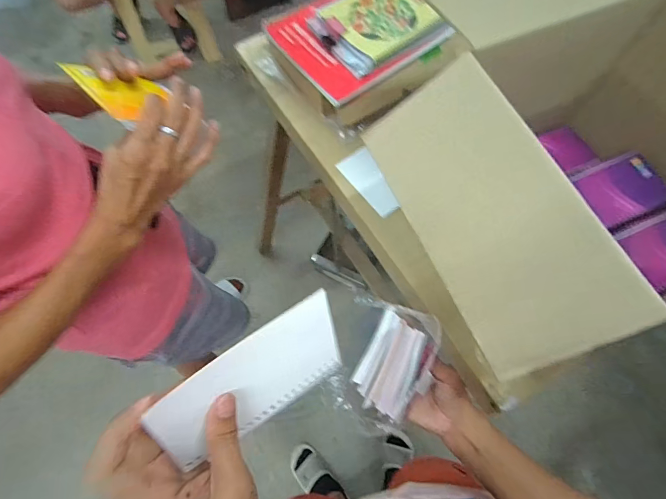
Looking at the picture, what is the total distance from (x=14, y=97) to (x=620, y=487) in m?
2.05

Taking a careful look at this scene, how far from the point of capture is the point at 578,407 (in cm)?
151.7

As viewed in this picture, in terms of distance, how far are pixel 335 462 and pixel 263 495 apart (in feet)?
0.85

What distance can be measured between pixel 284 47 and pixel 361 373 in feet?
2.00

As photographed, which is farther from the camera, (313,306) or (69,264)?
(69,264)

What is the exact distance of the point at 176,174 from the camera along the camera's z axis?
38.0 centimetres

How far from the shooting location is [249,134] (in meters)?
2.56

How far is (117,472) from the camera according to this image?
0.20 m

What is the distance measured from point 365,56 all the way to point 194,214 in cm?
124.3

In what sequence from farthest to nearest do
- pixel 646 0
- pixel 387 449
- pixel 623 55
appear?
pixel 387 449 > pixel 623 55 > pixel 646 0

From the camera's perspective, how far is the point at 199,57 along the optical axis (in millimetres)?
2142

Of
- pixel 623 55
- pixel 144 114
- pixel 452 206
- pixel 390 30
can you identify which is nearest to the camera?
pixel 144 114

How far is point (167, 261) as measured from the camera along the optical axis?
57.5cm

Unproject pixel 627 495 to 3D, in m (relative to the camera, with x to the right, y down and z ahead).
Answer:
(1.106, 0.924, 1.444)

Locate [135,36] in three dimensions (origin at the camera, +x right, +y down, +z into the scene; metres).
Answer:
(-1.042, -1.122, 2.026)

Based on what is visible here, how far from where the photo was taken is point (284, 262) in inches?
62.57

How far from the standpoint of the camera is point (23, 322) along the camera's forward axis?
1.192 ft

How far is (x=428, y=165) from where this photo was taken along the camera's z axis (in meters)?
0.40

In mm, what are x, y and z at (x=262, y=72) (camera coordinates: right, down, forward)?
(-145, -364, 788)

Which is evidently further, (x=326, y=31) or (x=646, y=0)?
(x=326, y=31)

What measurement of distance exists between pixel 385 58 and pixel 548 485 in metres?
0.65

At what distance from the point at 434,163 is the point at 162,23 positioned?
2.19m

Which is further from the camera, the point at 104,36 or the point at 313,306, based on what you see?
the point at 104,36
